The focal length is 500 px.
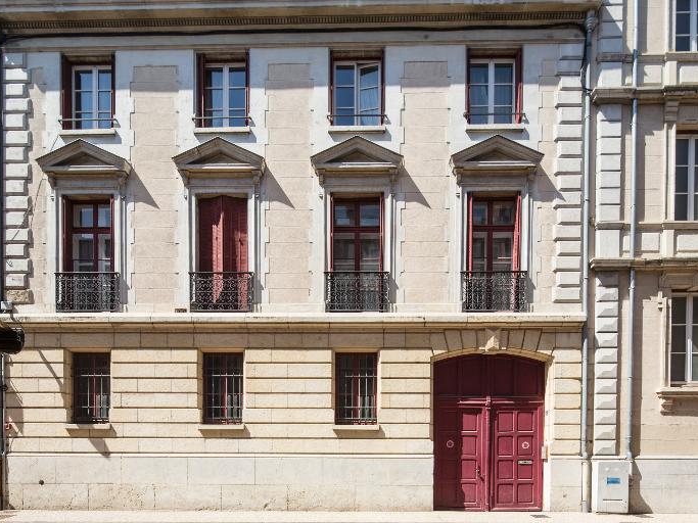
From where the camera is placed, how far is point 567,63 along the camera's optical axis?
10.6 m

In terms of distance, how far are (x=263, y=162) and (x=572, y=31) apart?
718cm

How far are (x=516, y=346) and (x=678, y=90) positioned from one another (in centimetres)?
625

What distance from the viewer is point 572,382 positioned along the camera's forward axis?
10423 millimetres

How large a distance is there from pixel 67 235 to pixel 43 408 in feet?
12.3

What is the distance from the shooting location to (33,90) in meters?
11.2

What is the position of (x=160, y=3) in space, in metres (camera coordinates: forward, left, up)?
(10.76, 3.98, 5.47)

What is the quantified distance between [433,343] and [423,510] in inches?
139

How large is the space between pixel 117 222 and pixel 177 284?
1879 millimetres

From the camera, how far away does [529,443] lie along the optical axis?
10.8 metres

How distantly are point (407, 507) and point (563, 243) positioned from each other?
6.46 m

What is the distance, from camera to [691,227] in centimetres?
1022

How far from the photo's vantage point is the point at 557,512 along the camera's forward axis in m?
10.4

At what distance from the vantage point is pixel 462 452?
35.5 feet

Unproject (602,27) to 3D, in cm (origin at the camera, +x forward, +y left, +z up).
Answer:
(1043, -537, 497)

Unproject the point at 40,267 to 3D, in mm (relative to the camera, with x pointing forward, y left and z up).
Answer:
(11158, 6723, -122)

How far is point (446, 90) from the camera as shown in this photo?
10685 millimetres

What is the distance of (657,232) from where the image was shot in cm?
1034
